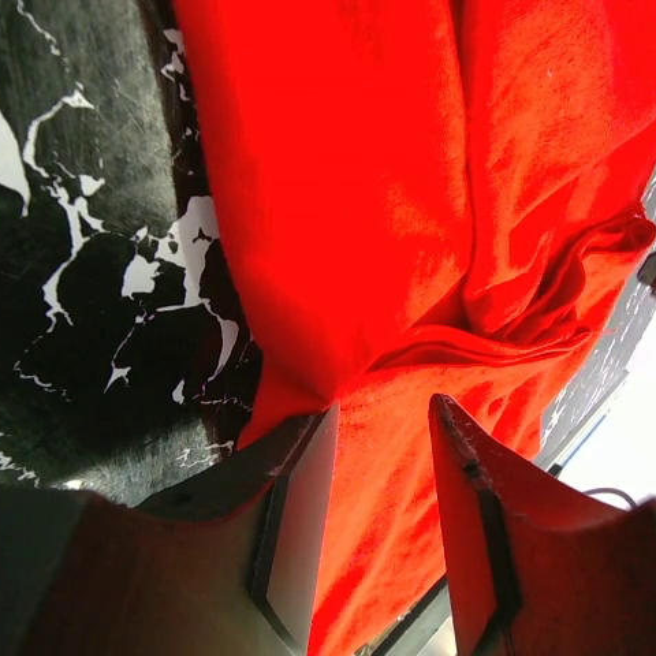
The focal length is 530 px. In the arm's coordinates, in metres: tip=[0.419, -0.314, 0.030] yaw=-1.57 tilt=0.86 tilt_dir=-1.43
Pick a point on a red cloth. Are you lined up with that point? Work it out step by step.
Red cloth: at (431, 167)
Spot straight below the gripper: (372, 397)
Error right in the image ≈ 0.022 m
Error up in the image ≈ 0.061 m
Image right, in the arm's axes = (cos(yaw), sin(yaw)) = (cos(-1.57), sin(-1.57)) = (0.001, -1.000)
Image up, in the arm's axes = (-sin(yaw), cos(yaw)) = (1.000, 0.001)
Move = error right · image right + error up · image up = 0.022 · (0.001, -1.000) + 0.061 · (1.000, 0.001) = (0.061, -0.022) m
Target = tip + move = (0.419, -0.314) + (0.061, -0.022) = (0.480, -0.336) m
Distance to move = √(0.061² + (-0.022)²) = 0.065 m
Lined up (within 0.02 m)? 0.065 ≥ 0.02, so no
